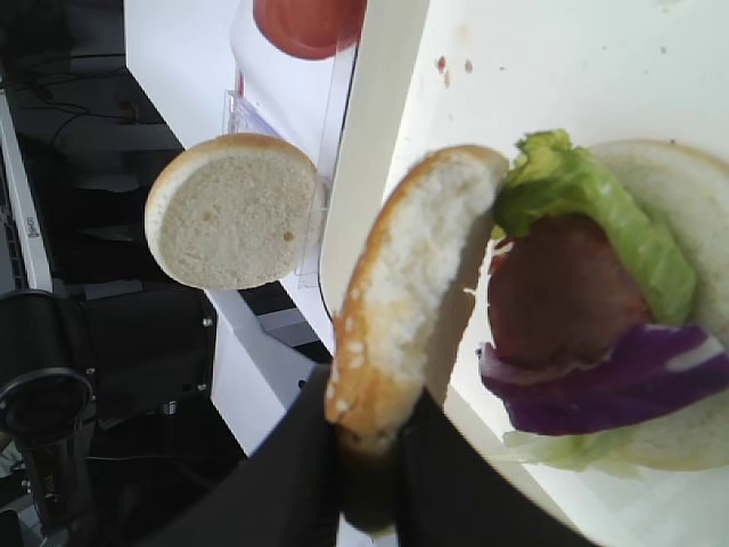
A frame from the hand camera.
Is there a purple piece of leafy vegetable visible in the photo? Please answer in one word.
Yes
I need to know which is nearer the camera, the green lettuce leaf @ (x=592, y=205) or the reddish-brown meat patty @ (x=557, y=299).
The green lettuce leaf.
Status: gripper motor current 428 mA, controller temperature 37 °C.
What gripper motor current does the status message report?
The reported gripper motor current is 428 mA.
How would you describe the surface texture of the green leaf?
The green leaf has a ruffled, crinkled texture.
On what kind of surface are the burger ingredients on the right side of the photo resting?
A white tray-like surface
